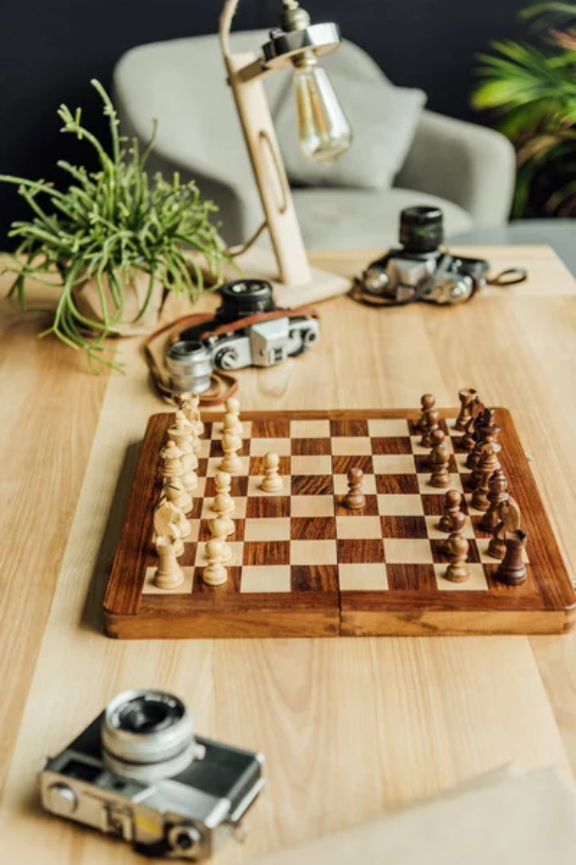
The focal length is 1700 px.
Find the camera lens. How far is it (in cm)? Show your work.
Pixel: (147, 735)
Endpoints: (104, 718), (193, 754)
Apparent size = √((193 − 104)² + (754 − 718)²) = 96 px
Real size ≈ 6.8 cm
Depth = focal length × real size / apparent size = 1700 × 6.8 / 96 = 120.4 cm
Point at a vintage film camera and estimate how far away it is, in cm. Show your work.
Pixel: (153, 777)
Endpoints: (52, 757), (254, 797)
Apparent size = √((254 − 52)² + (797 − 757)²) = 206 px
Real size ≈ 14.6 cm
Depth = focal length × real size / apparent size = 1700 × 14.6 / 206 = 120.5 cm
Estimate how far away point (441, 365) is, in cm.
188.5
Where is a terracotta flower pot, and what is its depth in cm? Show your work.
Pixel: (130, 303)
Endpoints: (74, 297), (162, 306)
Apparent size = √((162 − 74)² + (306 − 297)²) = 88 px
Real size ≈ 10.1 cm
Depth = focal length × real size / apparent size = 1700 × 10.1 / 88 = 195.1 cm
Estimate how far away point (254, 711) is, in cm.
131.5
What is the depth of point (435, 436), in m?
1.592
